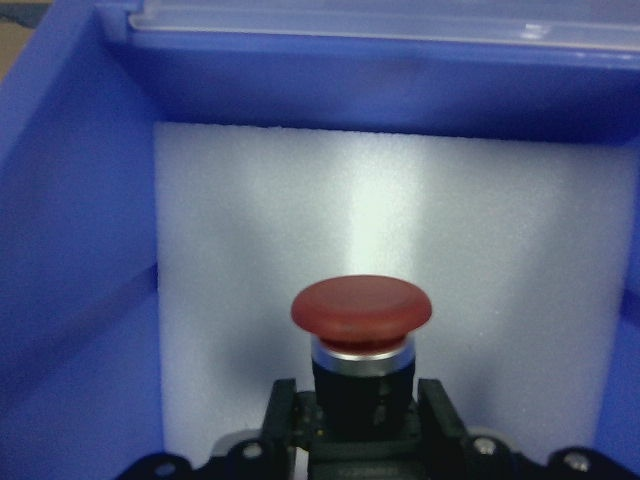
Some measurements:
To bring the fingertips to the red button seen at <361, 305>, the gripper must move 0.0 cm to the right, 4.0 cm up and 1.7 cm back.
